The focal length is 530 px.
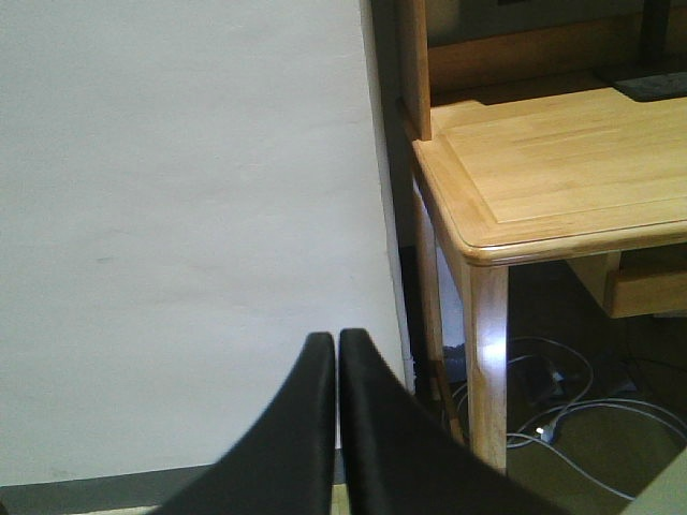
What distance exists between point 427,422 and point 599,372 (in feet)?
4.552

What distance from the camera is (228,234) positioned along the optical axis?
2.692ft

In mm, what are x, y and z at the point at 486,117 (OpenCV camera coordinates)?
(229, -173, 792)

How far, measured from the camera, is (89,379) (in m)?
0.969

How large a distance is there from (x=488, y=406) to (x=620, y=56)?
642 mm

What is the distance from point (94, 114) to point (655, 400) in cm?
125.9

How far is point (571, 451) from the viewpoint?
44.34 inches

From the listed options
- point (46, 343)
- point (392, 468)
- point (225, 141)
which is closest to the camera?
point (392, 468)

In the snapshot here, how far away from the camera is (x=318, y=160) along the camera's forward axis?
0.761 meters

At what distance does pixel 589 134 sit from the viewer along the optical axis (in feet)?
2.235

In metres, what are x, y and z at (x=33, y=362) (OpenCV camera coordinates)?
(-0.524, 0.225, 0.948)

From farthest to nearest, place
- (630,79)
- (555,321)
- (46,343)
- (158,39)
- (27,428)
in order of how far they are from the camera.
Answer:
(555,321) > (27,428) > (46,343) > (630,79) > (158,39)

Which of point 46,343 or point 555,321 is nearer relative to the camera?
point 46,343

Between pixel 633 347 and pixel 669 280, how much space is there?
93.8cm

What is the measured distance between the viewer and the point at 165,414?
3.318 ft

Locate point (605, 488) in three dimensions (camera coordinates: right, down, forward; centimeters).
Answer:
(53.2, 49.4, 104.6)

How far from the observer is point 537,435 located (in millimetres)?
1162

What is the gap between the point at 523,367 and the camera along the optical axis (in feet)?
4.305

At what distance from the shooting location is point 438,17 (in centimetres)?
91.3

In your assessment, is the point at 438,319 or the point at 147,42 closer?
the point at 147,42

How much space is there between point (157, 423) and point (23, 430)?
10.41 inches

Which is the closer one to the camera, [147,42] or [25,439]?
[147,42]

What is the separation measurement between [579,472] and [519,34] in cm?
85.3
